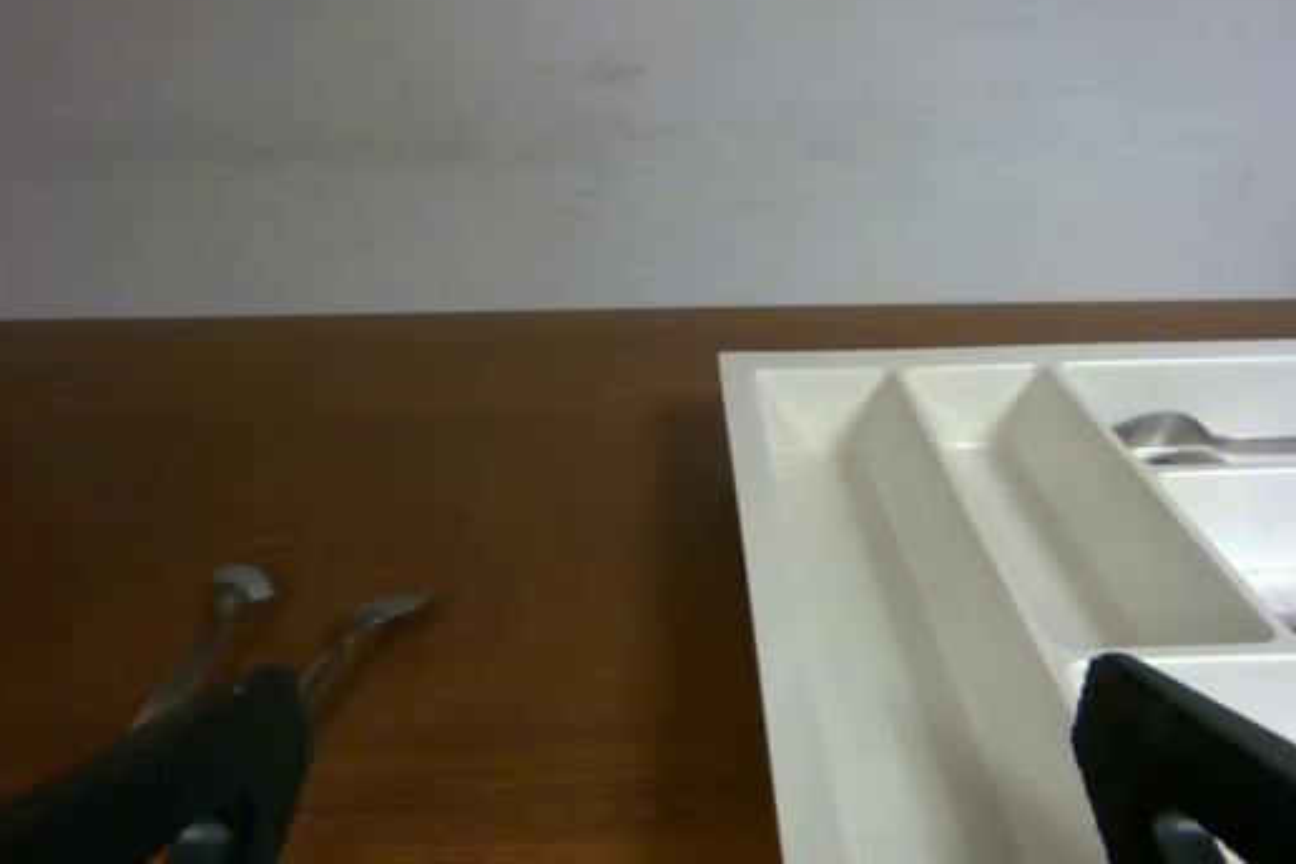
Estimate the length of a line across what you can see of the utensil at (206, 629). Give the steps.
True span ≈ 7.5 cm
Endpoints: (134, 720), (257, 568)
Span in the image = sqrt((257 - 134)^2 + (720 - 568)^2) = 196 px
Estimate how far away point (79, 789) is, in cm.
6.4
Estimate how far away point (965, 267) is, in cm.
61.1
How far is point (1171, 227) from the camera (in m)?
0.600
